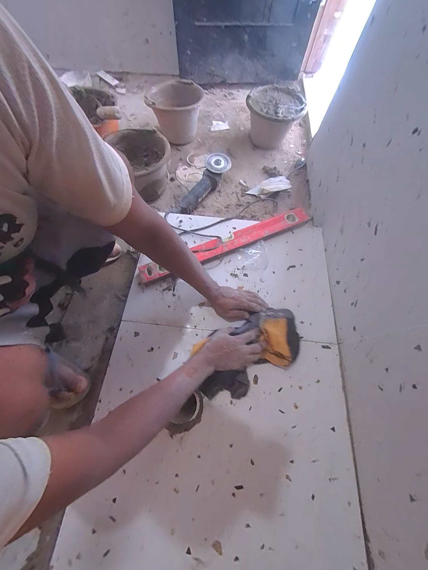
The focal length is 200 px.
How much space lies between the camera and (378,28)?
0.53 meters

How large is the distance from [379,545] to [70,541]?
581 millimetres

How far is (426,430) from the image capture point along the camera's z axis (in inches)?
12.07

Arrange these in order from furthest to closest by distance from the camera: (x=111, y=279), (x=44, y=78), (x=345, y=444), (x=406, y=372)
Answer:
(x=111, y=279), (x=345, y=444), (x=406, y=372), (x=44, y=78)

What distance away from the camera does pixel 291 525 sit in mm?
397

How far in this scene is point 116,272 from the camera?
64.8cm

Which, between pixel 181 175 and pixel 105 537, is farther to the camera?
pixel 181 175

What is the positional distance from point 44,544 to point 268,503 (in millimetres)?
446

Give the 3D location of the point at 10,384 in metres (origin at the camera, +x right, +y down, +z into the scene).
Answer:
(-0.203, 0.099, 0.198)

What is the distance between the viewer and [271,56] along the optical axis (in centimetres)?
108.8

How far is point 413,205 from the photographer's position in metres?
0.36

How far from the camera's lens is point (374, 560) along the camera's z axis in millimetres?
369

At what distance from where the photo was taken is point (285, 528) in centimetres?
39.5

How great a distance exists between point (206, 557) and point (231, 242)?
2.331 ft

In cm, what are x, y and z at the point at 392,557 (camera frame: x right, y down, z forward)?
(30.4, 46.4, 33.9)

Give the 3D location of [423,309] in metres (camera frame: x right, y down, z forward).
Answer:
(0.349, 0.041, 0.331)

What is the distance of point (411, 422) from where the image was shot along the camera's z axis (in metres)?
0.33

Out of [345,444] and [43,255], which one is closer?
[43,255]

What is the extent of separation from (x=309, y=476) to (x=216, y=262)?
22.20 inches

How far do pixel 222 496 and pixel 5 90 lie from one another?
0.67m

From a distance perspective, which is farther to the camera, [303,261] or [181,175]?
[181,175]

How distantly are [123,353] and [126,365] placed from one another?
1.30 inches

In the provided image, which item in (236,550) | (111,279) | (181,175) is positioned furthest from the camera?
(181,175)
